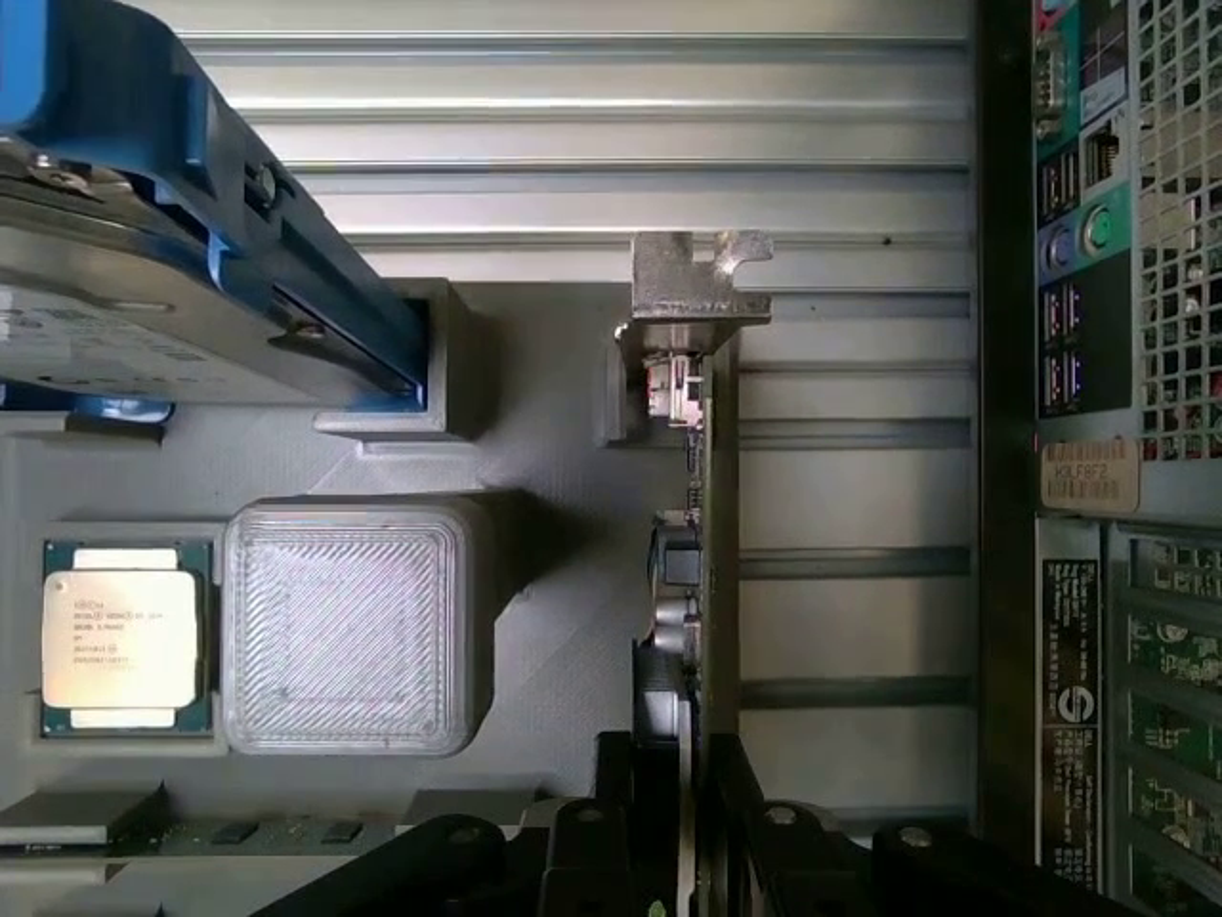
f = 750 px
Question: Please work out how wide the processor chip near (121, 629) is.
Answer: 42 millimeters

